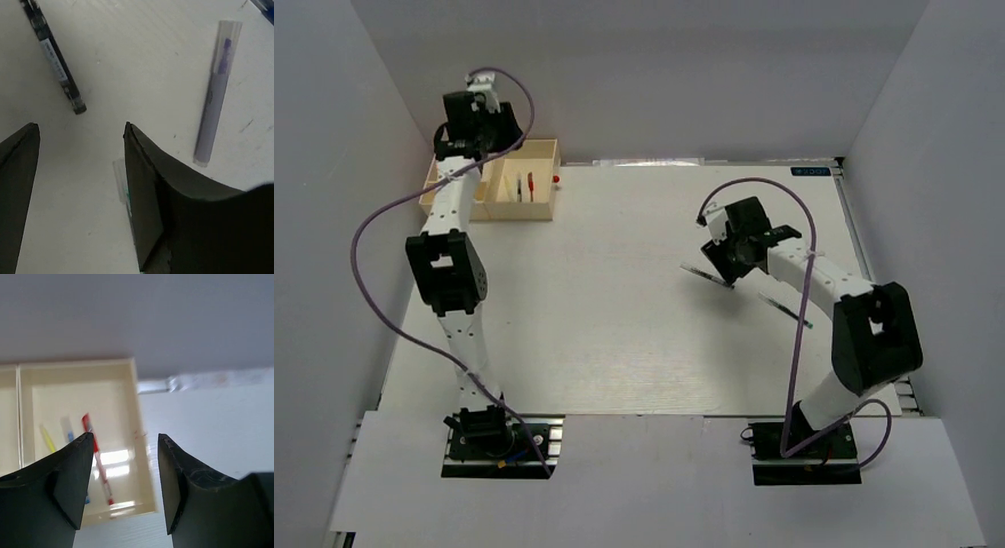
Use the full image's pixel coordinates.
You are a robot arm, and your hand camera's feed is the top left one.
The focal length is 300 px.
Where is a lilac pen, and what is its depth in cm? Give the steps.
Position in the image: (214, 93)
Edge pixels: (197, 164), (231, 21)
Apparent span = √((231 − 197)² + (164 − 21)²) = 147 px
True span ≈ 11.9 cm
Distance from the camera = focal length × true span / apparent span = 300 × 11.9 / 147 = 24.3 cm
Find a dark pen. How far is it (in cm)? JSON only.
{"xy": [33, 17], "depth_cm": 18.4}
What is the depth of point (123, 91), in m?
0.218
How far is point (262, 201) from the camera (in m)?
0.035
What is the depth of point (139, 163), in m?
0.100
